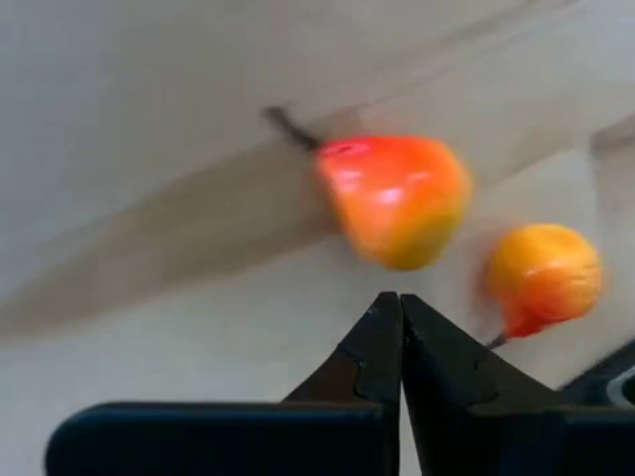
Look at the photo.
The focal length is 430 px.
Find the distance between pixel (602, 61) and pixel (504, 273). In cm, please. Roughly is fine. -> about 7 centimeters
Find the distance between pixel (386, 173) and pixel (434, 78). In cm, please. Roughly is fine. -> about 3 centimeters
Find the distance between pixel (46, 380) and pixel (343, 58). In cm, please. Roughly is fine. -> about 10 centimeters
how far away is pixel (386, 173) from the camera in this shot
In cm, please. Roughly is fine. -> about 9 centimeters
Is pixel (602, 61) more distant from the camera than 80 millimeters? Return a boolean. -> true
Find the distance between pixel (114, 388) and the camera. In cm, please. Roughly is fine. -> about 11 centimeters
